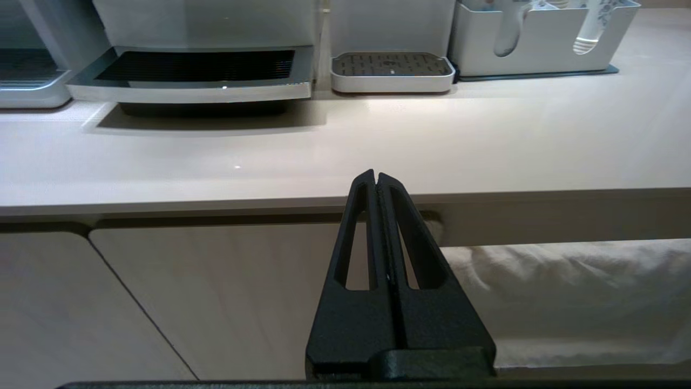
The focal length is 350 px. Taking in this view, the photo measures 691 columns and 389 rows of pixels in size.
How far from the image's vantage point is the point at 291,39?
1.694ft

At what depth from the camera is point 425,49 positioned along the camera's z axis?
0.585 metres

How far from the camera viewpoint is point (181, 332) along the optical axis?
55.8cm

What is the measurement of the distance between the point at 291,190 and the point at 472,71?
1.260 feet

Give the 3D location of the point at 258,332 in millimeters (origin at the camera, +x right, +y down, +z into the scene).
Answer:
(-140, 216, 568)

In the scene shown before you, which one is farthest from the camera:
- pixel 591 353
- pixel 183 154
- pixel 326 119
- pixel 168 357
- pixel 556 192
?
pixel 591 353

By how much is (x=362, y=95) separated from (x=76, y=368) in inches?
27.69

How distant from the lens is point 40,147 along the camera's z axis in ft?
1.433

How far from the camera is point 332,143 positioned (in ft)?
1.463

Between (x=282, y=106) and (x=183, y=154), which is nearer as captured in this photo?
(x=183, y=154)

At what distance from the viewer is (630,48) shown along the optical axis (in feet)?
2.274

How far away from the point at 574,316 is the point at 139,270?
82.7 centimetres

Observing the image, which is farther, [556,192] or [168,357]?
[168,357]

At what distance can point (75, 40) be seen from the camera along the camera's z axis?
1.725 ft

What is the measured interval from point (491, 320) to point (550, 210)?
0.430 meters

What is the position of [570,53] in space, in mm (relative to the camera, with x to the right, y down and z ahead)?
(371, -239, 572)

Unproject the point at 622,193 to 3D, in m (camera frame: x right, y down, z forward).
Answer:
(0.310, -0.005, 0.388)

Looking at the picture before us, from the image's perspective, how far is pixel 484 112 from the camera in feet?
1.656

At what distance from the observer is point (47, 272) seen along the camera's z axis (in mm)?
432

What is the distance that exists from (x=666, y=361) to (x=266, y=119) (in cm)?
95.9

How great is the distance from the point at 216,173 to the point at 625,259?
0.799 metres

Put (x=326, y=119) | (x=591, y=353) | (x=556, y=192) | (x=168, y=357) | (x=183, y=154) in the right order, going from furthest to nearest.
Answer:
(x=591, y=353)
(x=168, y=357)
(x=326, y=119)
(x=183, y=154)
(x=556, y=192)

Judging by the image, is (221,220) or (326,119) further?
(326,119)
